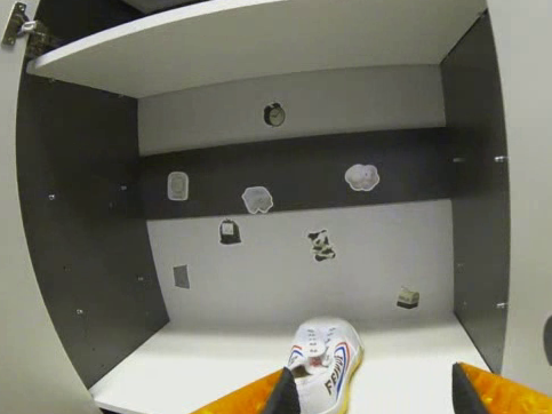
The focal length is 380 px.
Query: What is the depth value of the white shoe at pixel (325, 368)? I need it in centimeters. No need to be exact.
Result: About 37cm.
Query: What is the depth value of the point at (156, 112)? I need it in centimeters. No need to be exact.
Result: About 63cm.
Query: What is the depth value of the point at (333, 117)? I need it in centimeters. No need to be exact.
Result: About 57cm.
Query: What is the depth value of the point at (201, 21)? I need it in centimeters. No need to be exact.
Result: About 32cm.
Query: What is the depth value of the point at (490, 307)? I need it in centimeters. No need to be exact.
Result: About 34cm.
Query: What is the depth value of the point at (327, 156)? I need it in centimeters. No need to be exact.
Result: About 58cm.
